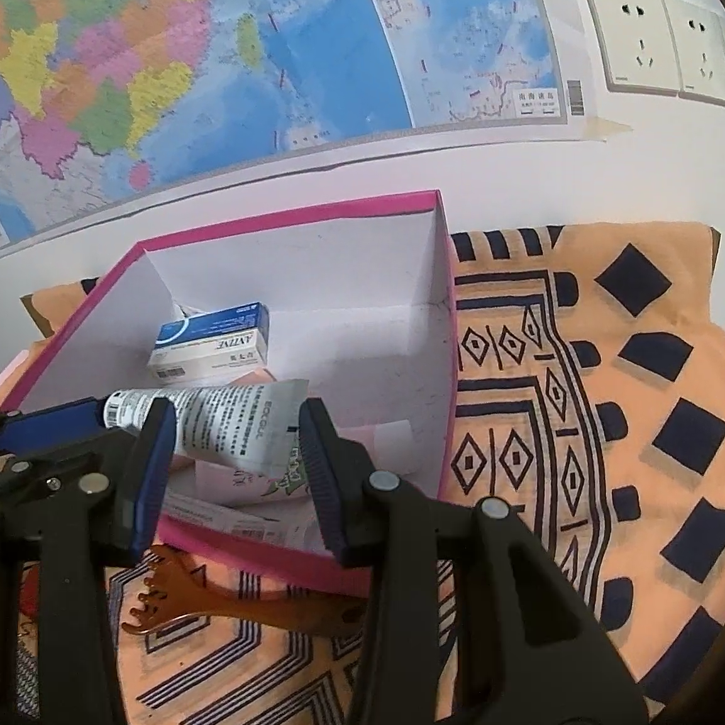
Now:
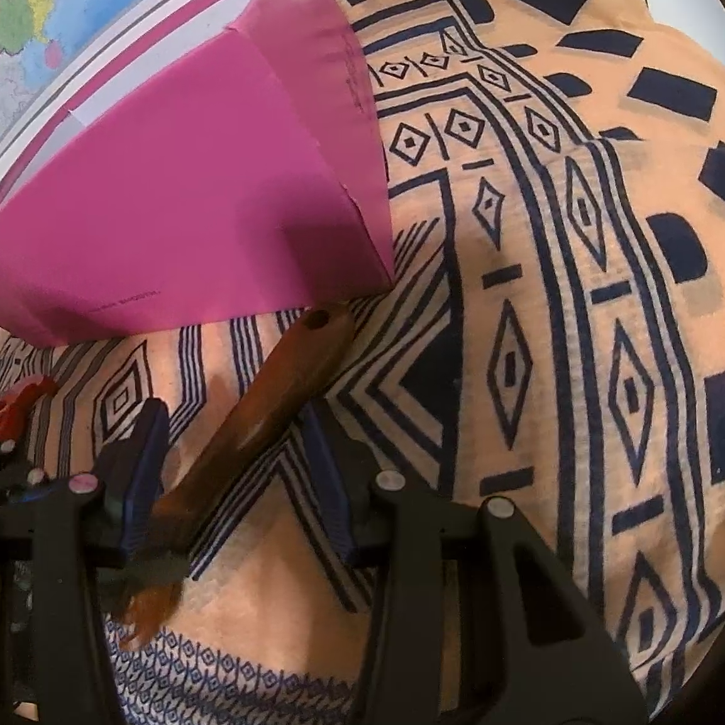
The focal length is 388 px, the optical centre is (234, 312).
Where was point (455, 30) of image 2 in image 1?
[539, 309]
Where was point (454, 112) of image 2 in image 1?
[513, 436]
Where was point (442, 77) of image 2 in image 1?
[515, 375]
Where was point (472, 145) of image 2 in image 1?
[515, 484]
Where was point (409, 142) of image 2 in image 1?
[468, 461]
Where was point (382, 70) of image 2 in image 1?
[465, 342]
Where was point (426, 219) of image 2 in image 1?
hidden
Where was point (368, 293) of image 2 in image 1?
hidden
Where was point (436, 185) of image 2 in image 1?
hidden
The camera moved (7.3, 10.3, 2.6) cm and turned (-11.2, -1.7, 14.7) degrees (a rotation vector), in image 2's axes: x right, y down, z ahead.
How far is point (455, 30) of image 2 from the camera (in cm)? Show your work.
Same point in image 1: (539, 309)
Lens distortion: too large to triangulate
Estimated depth ≈ 20.1 cm
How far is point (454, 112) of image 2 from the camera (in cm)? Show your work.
Same point in image 1: (513, 436)
Lens distortion: too large to triangulate
Estimated depth ≈ 16.7 cm
